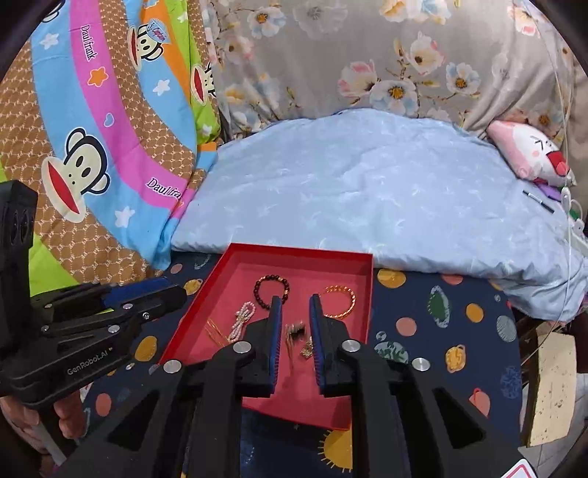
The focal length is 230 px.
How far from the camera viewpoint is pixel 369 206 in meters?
0.430

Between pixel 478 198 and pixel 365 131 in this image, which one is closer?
pixel 478 198

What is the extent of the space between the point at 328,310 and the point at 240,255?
18.4 cm

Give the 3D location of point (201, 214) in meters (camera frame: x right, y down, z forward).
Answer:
(-0.217, -0.076, 0.494)

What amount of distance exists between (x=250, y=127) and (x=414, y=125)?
78.3cm

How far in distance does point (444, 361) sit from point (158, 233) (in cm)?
56.0

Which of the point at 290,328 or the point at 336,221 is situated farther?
the point at 336,221

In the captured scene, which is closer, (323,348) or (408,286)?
(323,348)

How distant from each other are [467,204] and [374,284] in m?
0.317

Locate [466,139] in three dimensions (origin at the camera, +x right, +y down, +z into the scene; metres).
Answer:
(0.730, -0.460, 0.682)

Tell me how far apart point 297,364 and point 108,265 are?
1.391ft

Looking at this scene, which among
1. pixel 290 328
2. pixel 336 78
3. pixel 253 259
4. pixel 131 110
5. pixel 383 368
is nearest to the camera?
pixel 383 368

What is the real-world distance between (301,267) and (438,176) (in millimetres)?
454

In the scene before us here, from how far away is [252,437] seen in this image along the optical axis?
0.633 feet

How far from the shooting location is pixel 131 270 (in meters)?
0.381

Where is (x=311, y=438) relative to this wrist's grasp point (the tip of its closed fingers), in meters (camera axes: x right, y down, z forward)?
(0.017, 0.176, 0.059)

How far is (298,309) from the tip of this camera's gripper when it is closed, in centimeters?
20.6

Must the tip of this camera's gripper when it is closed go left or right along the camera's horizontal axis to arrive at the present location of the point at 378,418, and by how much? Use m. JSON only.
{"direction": "right", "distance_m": 0.020}

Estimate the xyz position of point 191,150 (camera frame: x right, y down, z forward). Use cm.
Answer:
(-32.8, -30.8, 62.0)

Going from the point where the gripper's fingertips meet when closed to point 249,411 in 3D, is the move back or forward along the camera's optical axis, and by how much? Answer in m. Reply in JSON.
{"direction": "forward", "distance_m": 0.090}

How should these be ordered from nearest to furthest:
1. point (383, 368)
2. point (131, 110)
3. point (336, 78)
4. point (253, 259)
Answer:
point (383, 368), point (253, 259), point (131, 110), point (336, 78)

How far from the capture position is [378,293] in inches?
12.70

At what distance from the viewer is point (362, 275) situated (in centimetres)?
34.9

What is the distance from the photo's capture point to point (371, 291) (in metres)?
0.273

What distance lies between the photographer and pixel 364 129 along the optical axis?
790mm

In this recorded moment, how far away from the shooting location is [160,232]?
43.3 centimetres

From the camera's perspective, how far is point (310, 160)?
2.089 ft
